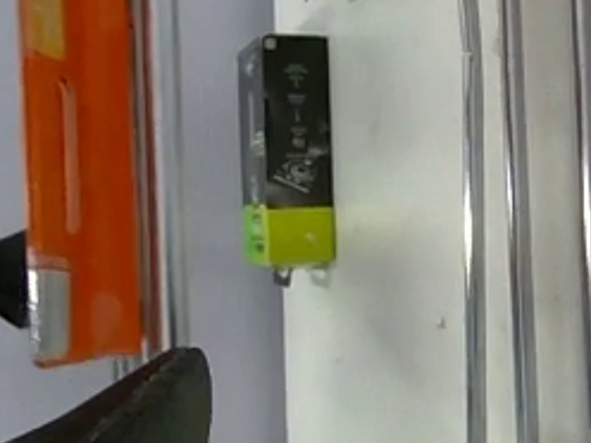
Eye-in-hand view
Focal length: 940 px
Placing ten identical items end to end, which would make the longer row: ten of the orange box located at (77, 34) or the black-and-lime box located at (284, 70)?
The black-and-lime box

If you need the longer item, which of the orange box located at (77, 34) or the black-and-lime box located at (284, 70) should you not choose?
The orange box

